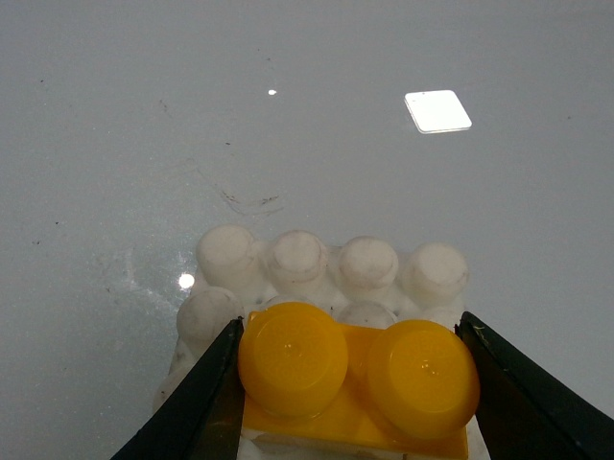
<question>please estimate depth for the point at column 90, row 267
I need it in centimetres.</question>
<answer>Roughly 18.9 centimetres.</answer>
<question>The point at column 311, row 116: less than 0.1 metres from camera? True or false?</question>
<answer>False.</answer>
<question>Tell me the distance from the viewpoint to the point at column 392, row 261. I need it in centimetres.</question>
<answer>The depth is 16.3 centimetres.</answer>
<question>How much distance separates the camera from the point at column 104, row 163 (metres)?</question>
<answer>Roughly 0.228 metres from the viewpoint.</answer>
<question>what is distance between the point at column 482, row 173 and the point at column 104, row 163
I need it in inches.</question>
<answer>My estimate is 9.0 inches.</answer>
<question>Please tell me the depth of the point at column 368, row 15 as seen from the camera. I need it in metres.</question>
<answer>Somewhere near 0.341 metres.</answer>
